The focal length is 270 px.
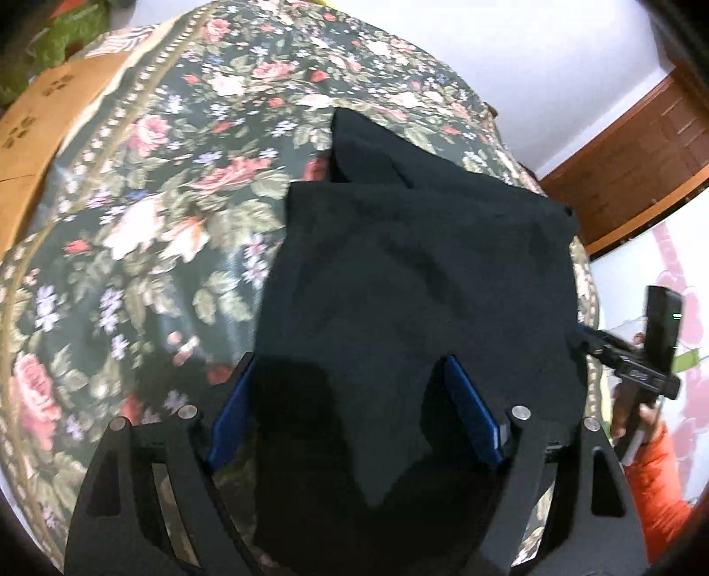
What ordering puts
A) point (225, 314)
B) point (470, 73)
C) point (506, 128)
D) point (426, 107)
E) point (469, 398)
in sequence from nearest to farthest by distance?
point (469, 398), point (225, 314), point (426, 107), point (470, 73), point (506, 128)

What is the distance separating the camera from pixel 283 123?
0.202 metres

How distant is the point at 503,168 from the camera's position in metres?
0.281

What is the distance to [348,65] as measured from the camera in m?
0.356

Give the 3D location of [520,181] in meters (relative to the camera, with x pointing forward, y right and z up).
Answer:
(0.303, 0.223, 0.141)

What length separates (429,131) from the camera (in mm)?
218

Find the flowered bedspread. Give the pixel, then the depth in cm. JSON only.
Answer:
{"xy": [146, 231], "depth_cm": 12.9}

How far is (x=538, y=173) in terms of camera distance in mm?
1868

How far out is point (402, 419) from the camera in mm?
98

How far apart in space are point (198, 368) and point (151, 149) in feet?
0.796

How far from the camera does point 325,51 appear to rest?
0.322 m

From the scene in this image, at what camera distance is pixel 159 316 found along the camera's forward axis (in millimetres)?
104

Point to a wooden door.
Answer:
(643, 142)

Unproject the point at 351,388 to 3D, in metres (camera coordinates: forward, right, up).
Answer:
(0.101, -0.002, -0.040)

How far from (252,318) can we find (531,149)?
239.7 centimetres

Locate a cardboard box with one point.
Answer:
(40, 115)

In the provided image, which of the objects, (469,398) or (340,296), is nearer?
(469,398)

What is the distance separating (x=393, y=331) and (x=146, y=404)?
0.396 feet

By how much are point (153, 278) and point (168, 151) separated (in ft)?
0.613

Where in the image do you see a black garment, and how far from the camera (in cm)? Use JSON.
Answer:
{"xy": [421, 301], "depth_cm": 12.3}

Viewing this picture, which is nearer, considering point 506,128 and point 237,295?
point 237,295
